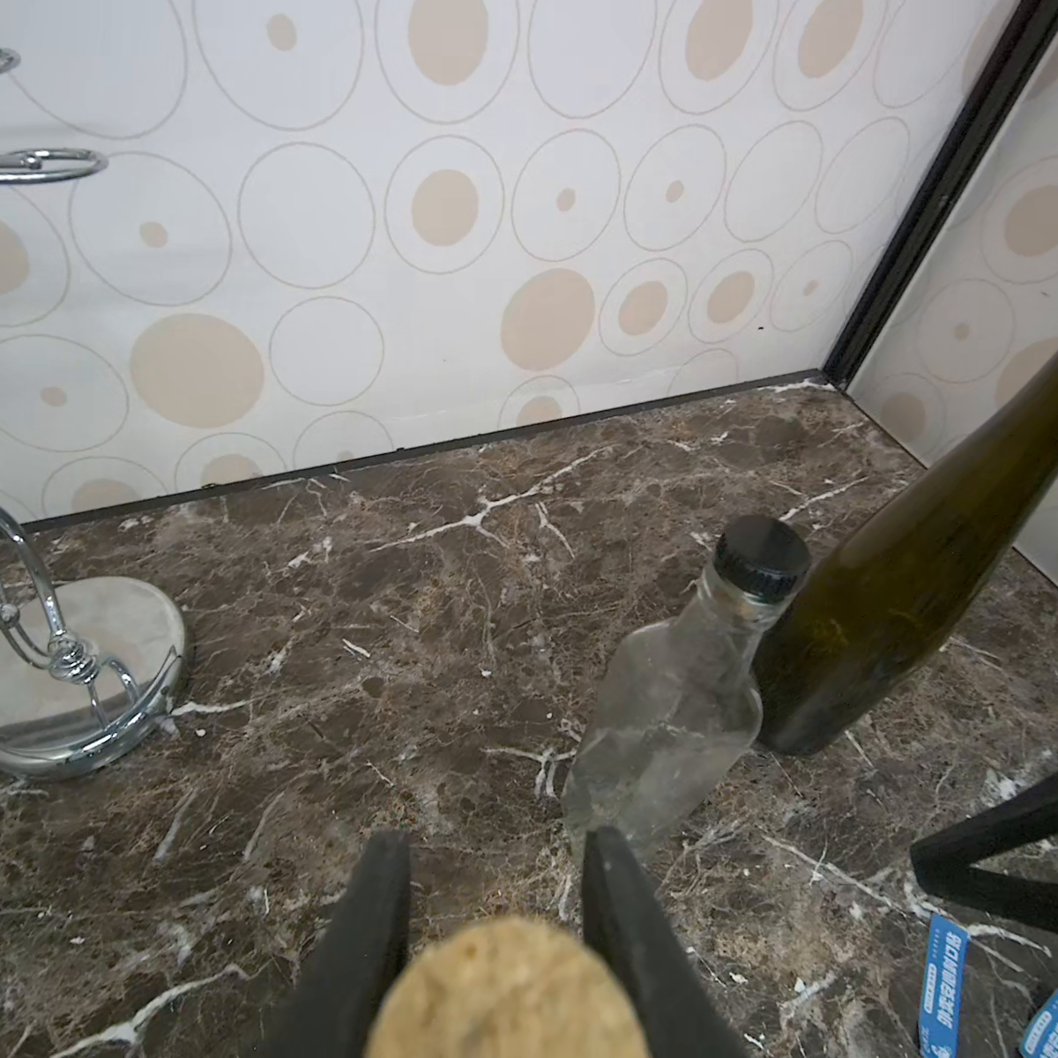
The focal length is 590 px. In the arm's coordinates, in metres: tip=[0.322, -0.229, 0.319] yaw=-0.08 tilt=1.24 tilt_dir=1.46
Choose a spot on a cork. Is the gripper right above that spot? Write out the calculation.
Cork: pixel (503, 988)
Spot straight below the gripper: (441, 1053)
Error right in the image ≈ -0.001 m
Error up in the image ≈ -0.020 m (measured parallel to the ground, though from here the point appears above the landing spot)
Image right, in the arm's axes = (cos(yaw), sin(yaw)) = (cos(-0.08), sin(-0.08)) = (0.997, -0.080)
Image up, in the arm's axes = (-sin(yaw), cos(yaw)) = (0.080, 0.997)
Move = error right × image right + error up × image up = -0.001 × (0.997, -0.080) + (-0.020) × (0.080, 0.997) = (-0.003, -0.020) m
Goal = tip + move = (0.322, -0.229) + (-0.003, -0.020) = (0.319, -0.249) m
Distance to move = √((-0.003)² + (-0.020)²) = 0.02022 m
Lined up (within 0.02 m)? 0.02022 ≥ 0.02, so no
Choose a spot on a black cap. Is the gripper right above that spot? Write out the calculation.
Black cap: pixel (763, 556)
Spot straight below the gripper: (441, 1053)
Error right in the image ≈ 0.092 m
Error up in the image ≈ 0.096 m
Image right, in the arm's axes = (cos(yaw), sin(yaw)) = (cos(-0.08), sin(-0.08)) = (0.997, -0.080)
Image up, in the arm's axes = (-sin(yaw), cos(yaw)) = (0.080, 0.997)
Move = error right × image right + error up × image up = 0.092 × (0.997, -0.080) + 0.096 × (0.080, 0.997) = (0.099, 0.088) m
Goal = tip + move = (0.322, -0.229) + (0.099, 0.088) = (0.421, -0.141) m
Distance to move = √(0.099² + 0.088²) = 0.132 m
Lined up (within 0.02 m)? 0.132 ≥ 0.02, so no
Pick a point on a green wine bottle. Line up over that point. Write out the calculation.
Green wine bottle: pixel (935, 550)
Spot straight below the gripper: (441, 1053)
Error right in the image ≈ 0.231 m
Error up in the image ≈ 0.166 m
Image right, in the arm's axes = (cos(yaw), sin(yaw)) = (cos(-0.08), sin(-0.08)) = (0.997, -0.080)
Image up, in the arm's axes = (-sin(yaw), cos(yaw)) = (0.080, 0.997)
Move = error right × image right + error up × image up = 0.231 × (0.997, -0.080) + 0.166 × (0.080, 0.997) = (0.244, 0.147) m
Goal = tip + move = (0.322, -0.229) + (0.244, 0.147) = (0.566, -0.082) m
Distance to move = √(0.244² + 0.147²) = 0.285 m
Lined up before the move (within 0.02 m)? 0.285 ≥ 0.02, so no
